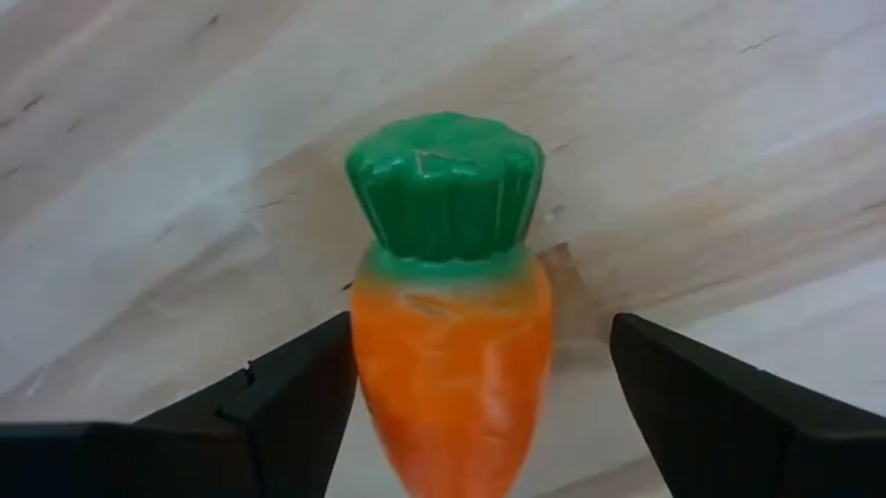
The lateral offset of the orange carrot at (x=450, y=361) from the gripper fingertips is 0.9 cm to the left.
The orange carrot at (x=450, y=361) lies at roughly 9.2 cm from the camera.
